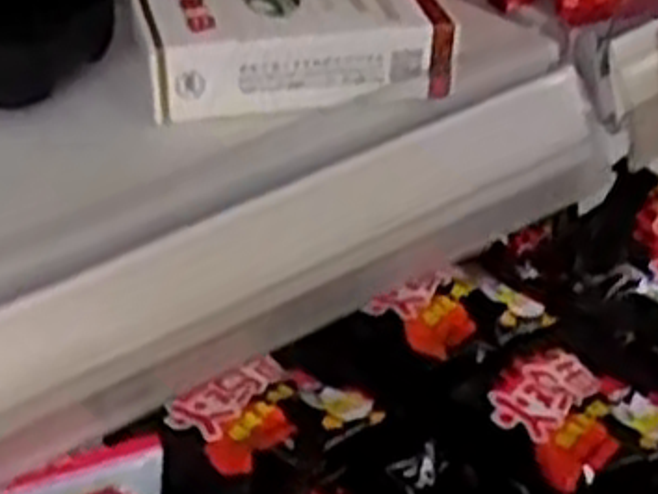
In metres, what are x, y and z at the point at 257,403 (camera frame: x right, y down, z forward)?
(-0.043, 0.095, 0.792)

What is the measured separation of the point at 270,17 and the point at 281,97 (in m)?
0.023

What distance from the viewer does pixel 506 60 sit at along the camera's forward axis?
1.357 feet

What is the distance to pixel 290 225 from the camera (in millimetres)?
351

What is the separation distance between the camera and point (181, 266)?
343mm

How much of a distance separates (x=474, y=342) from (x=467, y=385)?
4.6cm

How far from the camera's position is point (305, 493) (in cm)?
80.3

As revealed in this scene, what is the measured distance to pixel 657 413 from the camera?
2.784 feet

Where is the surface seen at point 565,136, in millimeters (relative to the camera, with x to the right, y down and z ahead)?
(74, -34, 422)

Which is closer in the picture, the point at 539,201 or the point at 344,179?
the point at 344,179

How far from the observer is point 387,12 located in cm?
38.2

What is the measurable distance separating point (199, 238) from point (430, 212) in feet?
0.240

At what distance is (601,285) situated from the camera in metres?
0.949

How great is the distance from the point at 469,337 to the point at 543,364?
52 millimetres

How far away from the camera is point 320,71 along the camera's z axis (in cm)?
37.4

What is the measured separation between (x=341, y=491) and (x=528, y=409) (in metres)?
0.126

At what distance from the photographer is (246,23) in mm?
375

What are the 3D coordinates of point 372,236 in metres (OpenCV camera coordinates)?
(0.012, -0.003, 0.366)

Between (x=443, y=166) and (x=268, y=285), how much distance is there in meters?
0.066
